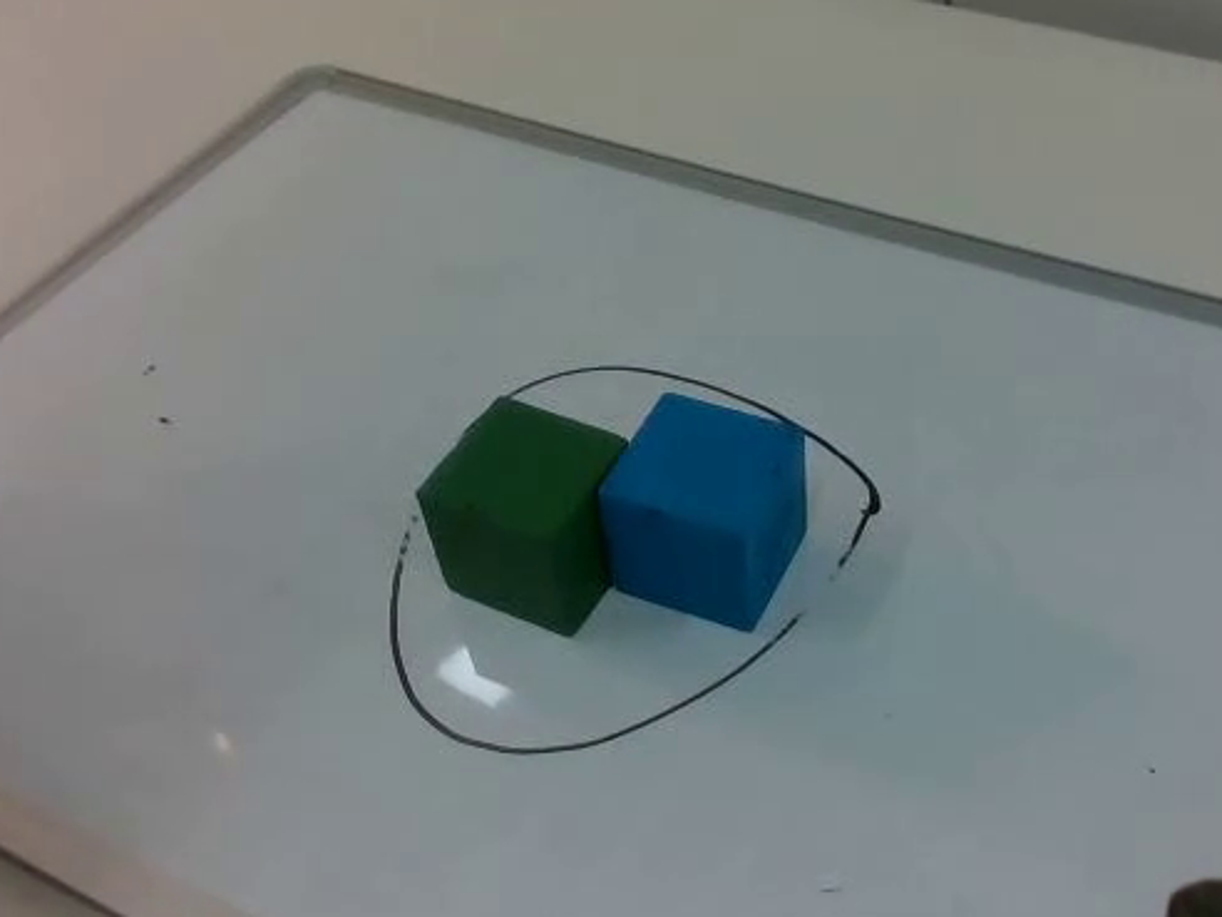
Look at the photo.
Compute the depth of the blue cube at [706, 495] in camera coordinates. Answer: Around 46.0cm
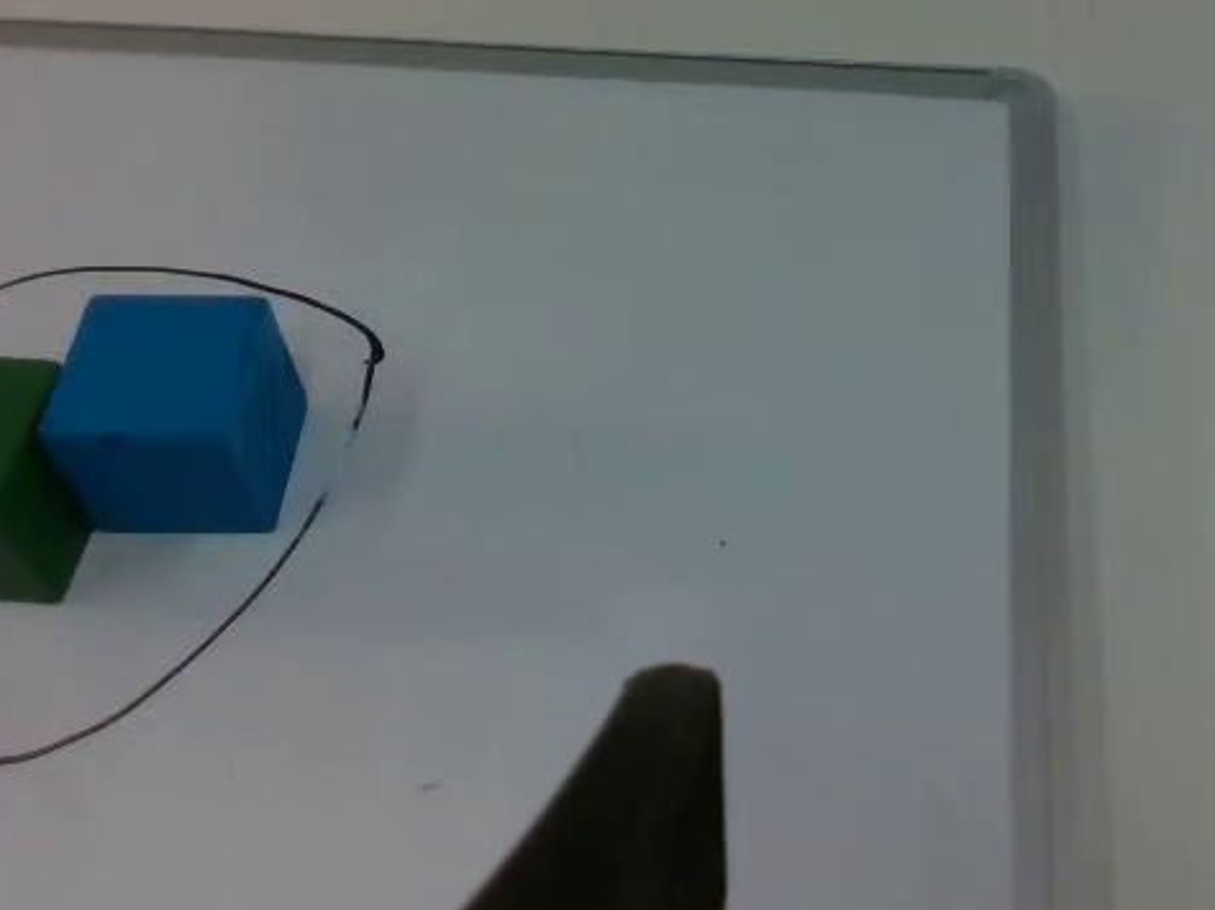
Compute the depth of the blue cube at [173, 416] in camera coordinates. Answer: Around 41.5cm
